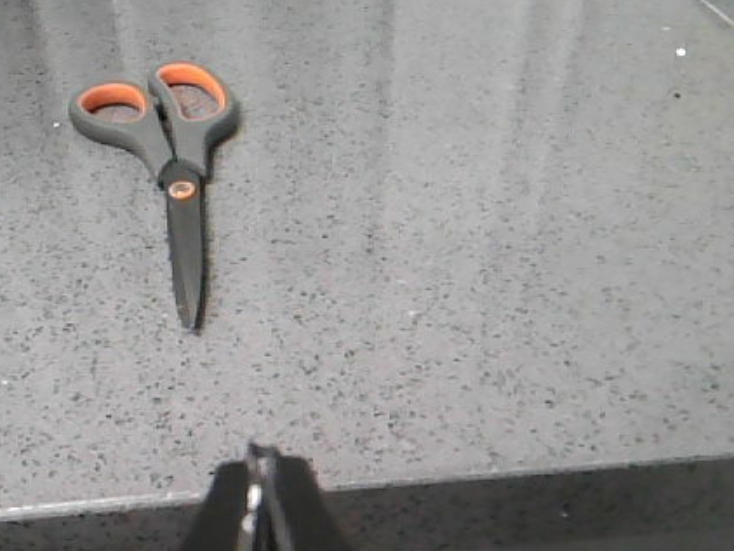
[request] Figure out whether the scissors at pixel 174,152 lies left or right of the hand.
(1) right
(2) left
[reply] (2)
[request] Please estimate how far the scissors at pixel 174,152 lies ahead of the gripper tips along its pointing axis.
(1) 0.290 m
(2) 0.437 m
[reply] (1)
